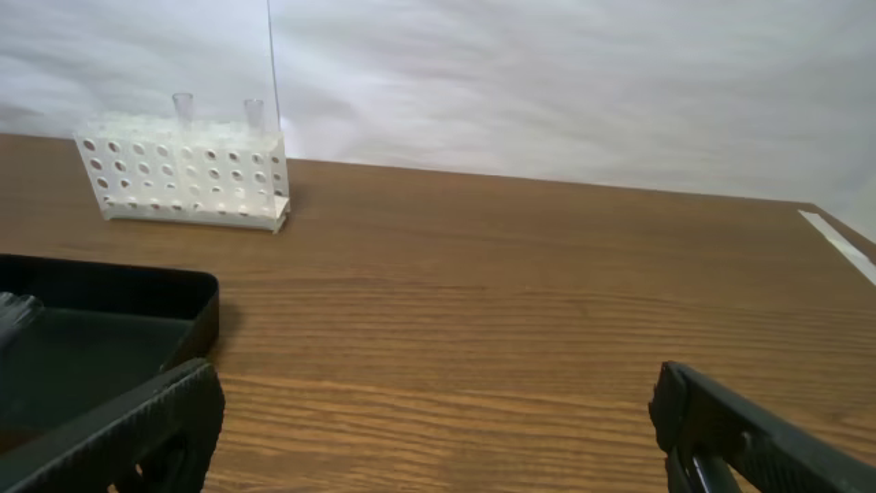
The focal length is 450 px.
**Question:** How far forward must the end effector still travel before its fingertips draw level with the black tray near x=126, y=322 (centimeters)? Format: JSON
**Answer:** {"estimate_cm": 16.2}

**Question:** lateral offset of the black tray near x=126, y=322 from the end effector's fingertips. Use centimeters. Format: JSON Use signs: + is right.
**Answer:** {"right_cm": -24.3}

